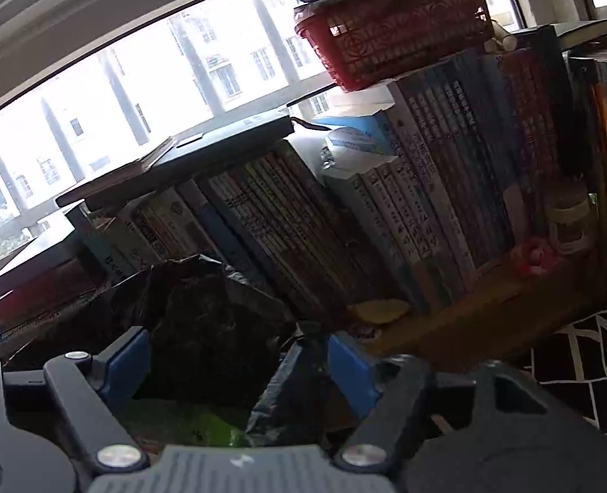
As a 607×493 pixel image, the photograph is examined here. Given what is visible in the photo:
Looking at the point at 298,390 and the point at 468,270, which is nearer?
the point at 298,390

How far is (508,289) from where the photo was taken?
397 millimetres

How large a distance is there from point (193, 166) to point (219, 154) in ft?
0.084

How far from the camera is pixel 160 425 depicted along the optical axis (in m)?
0.319

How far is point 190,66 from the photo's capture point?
50.4 cm

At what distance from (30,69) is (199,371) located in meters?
0.421

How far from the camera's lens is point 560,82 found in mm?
359

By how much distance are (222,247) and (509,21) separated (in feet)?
1.835

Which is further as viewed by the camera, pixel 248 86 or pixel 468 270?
pixel 248 86

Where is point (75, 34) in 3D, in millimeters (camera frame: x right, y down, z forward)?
(-266, -258, 404)

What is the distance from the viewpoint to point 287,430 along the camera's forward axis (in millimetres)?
167

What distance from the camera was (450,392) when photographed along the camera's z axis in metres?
0.079

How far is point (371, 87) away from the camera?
37.3cm

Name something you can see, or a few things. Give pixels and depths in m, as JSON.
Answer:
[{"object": "bag", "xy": [204, 315], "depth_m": 0.273}, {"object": "red basket", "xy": [396, 33], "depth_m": 0.363}]

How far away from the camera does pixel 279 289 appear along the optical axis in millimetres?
433

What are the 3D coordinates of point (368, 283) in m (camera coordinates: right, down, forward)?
(0.069, 0.039, 0.443)

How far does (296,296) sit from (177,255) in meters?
0.129

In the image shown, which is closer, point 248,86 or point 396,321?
point 396,321
